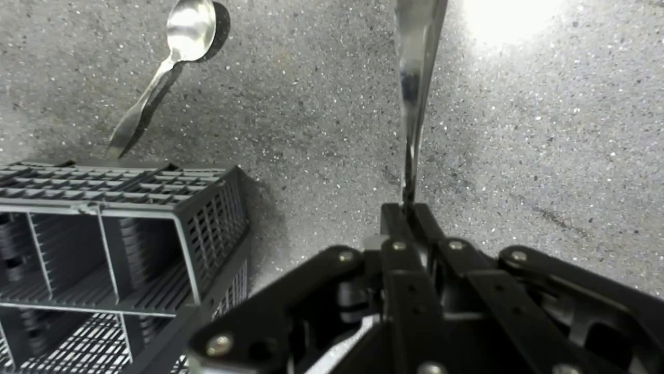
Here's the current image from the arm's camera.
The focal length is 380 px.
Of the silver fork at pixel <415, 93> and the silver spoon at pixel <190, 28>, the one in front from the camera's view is the silver fork.
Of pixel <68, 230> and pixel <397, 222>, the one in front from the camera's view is pixel <397, 222>.
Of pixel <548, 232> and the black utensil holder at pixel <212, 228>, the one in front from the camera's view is the black utensil holder at pixel <212, 228>.
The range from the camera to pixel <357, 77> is 12.2 in.
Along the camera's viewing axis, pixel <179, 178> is 11.8 in out.
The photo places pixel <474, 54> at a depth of 11.7 in.
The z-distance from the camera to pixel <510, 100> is 12.0 in.
